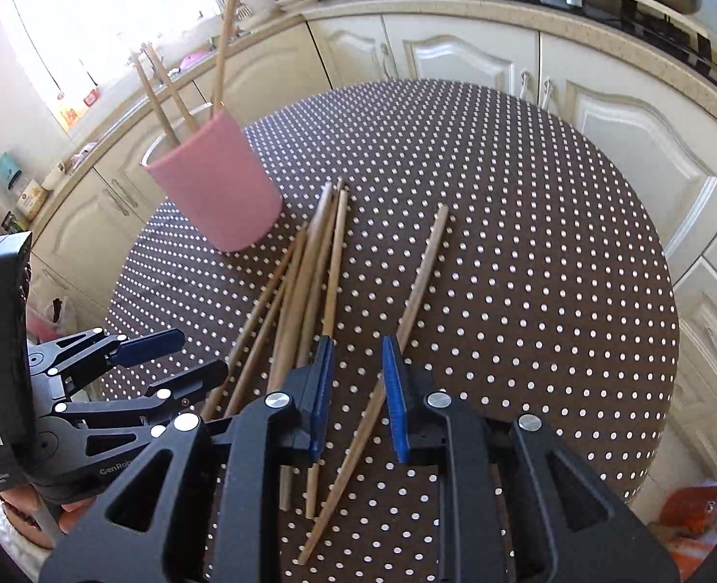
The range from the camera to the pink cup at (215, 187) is 196 millimeters.
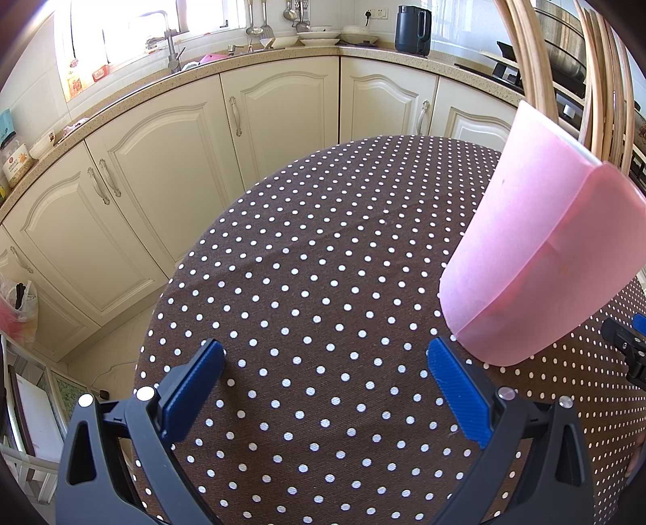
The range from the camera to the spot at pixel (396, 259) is 148 millimeters.
